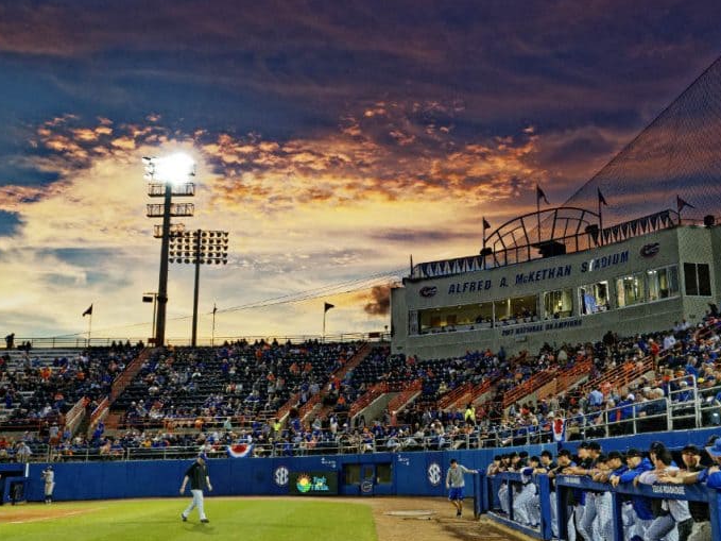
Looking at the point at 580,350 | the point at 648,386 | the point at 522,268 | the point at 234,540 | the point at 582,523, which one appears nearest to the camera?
the point at 582,523

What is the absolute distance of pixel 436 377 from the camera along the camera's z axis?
49.4 meters

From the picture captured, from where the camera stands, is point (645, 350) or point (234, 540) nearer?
point (234, 540)

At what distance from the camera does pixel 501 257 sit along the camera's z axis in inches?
2099

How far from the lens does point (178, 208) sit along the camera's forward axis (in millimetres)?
67596

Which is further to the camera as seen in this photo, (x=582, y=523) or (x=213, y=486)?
(x=213, y=486)

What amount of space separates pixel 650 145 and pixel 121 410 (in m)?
36.1

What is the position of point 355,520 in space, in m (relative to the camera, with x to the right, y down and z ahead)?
(-0.14, 7.59, 23.24)

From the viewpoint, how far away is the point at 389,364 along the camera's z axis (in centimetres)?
5379

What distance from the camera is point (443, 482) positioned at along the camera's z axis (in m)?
35.5

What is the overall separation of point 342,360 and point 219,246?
2492 cm

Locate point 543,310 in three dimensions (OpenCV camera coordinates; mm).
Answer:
(11867, 2627, 48612)

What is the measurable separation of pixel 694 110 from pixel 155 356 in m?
41.0

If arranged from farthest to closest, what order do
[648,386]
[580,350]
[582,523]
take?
[580,350] > [648,386] > [582,523]

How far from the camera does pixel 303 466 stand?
1502 inches

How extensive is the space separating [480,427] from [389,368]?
61.9ft

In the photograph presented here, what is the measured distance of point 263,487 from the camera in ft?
126

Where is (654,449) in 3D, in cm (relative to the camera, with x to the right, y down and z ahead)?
(393, 239, 987)

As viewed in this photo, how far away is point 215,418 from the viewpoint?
4597 cm

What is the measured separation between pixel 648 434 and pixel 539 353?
28951 mm

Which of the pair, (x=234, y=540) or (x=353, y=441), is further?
(x=353, y=441)

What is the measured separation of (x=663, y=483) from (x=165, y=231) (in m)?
57.8

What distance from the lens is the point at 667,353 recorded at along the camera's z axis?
31.3 m
